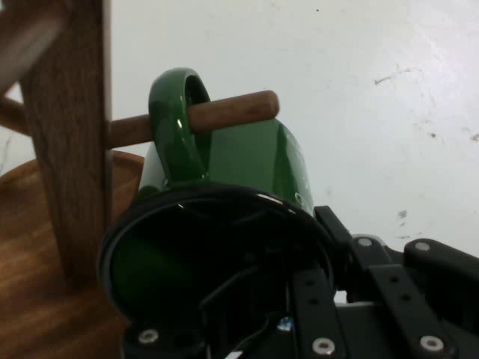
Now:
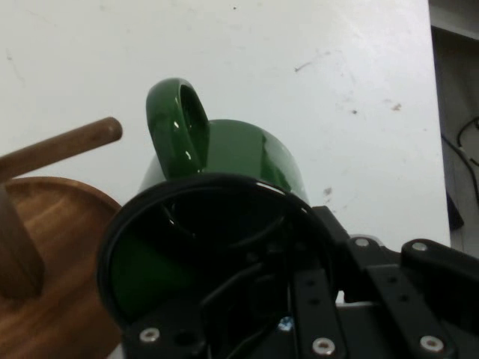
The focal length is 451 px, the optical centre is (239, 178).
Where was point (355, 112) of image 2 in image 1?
[433, 135]
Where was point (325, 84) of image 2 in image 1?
[404, 102]
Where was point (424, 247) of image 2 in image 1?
on the gripper
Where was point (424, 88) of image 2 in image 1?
out of view
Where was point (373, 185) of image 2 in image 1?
[449, 215]
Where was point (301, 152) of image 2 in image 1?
[376, 168]
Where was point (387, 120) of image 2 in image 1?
[465, 148]
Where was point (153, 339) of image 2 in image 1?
on the gripper
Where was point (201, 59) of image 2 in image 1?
[281, 57]
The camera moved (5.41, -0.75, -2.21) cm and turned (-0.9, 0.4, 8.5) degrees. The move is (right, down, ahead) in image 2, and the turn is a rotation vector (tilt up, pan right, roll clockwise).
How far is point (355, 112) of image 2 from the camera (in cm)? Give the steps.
Same point in image 1: (433, 135)
Lens distortion: small
Without the rotation = (433, 135) rotated by (0.9, -0.4, -8.5) degrees = (421, 100)
Shift in x = 421 - 355 = 66 px
Pixels from centre = 421 - 239 = 182 px
Depth = (focal length * move right - pixels from centre * move ahead) / shift = (451 * 5.41 - 182 * (-2.21)) / 66 = (2439.91 - (-402.22)) / 66 = 2842.13 / 66 = 43.1 cm
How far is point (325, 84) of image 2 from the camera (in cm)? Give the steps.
Same point in image 1: (404, 102)
Lens distortion: small
Without the rotation = (404, 102) rotated by (0.9, -0.4, -8.5) degrees = (387, 72)
Shift in x = 387 - 325 = 62 px
Pixels from centre = 387 - 239 = 148 px
Depth = (focal length * move right - pixels from centre * move ahead) / shift = (451 * 5.41 - 148 * (-2.21)) / 62 = (2439.91 - (-327.08)) / 62 = 2766.99 / 62 = 44.6 cm
